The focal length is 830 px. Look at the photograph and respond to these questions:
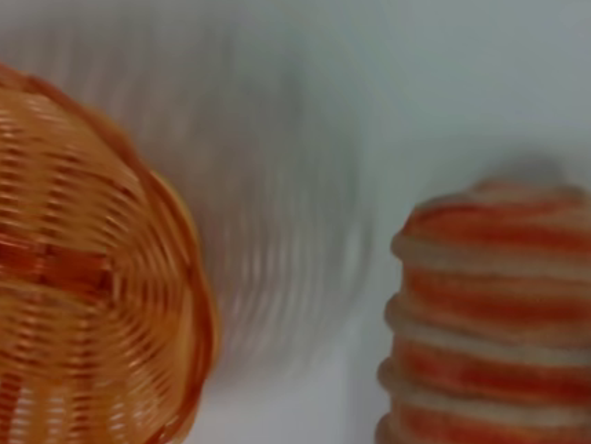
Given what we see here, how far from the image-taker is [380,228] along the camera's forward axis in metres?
0.257

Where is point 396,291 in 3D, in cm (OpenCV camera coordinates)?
(3.1, 2.1, 25.7)

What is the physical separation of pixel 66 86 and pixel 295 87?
3.42 inches

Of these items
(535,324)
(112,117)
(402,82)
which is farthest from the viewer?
(112,117)

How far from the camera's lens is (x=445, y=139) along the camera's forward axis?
0.811 ft

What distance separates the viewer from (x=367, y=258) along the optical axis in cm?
26.0

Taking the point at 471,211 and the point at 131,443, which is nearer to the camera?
the point at 471,211

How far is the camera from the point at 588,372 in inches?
8.16

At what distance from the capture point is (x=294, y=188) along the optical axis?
0.267m

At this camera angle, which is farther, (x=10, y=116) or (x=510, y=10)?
(x=10, y=116)

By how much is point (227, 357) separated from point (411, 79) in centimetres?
11.0

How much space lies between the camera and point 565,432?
8.17 inches

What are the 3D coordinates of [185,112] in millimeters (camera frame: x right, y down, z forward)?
(-37, -37, 280)

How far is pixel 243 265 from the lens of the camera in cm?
27.7

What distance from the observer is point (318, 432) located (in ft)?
0.888

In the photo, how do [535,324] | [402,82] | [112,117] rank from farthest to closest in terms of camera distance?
[112,117]
[402,82]
[535,324]

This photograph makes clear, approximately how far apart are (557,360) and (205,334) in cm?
9.7

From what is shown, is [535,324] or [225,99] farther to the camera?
[225,99]

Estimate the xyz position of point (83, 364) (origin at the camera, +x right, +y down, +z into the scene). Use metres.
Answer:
(-0.070, 0.047, 0.285)

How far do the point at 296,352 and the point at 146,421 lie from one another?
50 millimetres

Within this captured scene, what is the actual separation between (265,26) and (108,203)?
0.077 m

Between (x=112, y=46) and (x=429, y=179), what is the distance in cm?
12.0

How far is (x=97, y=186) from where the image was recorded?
0.277 m
